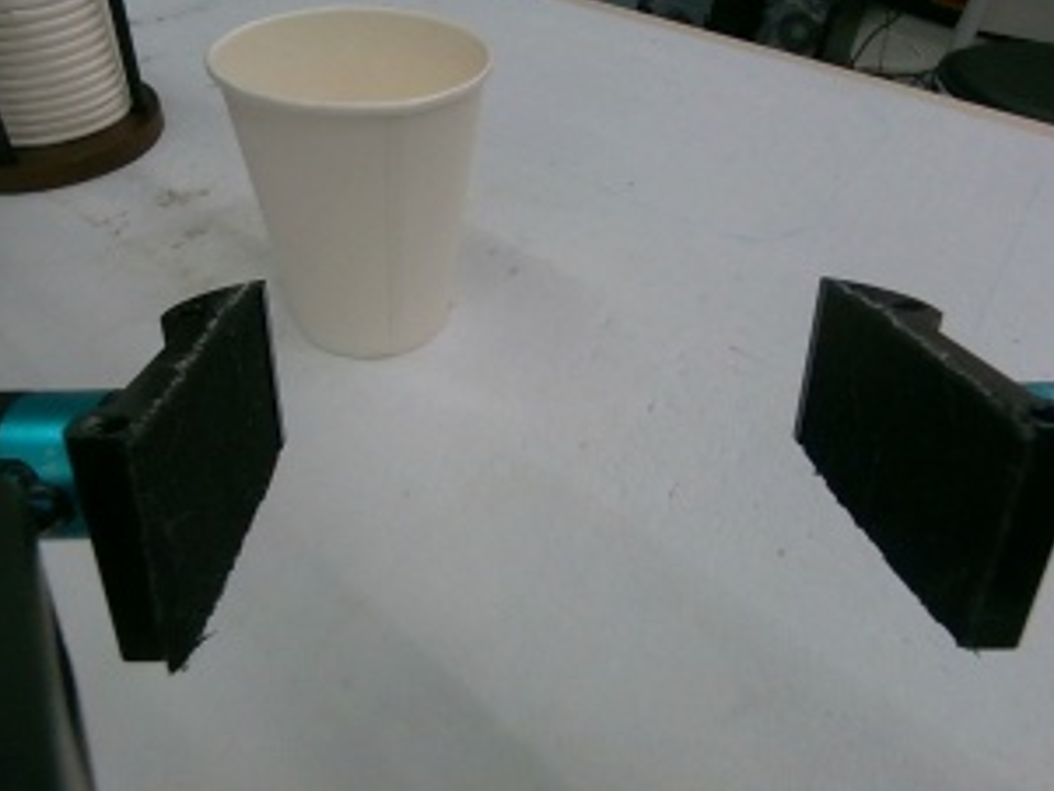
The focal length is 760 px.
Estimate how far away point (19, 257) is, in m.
0.287
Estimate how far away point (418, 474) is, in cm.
21.6
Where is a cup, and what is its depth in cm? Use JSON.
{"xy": [355, 176], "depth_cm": 20.0}
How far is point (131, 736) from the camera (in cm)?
16.2
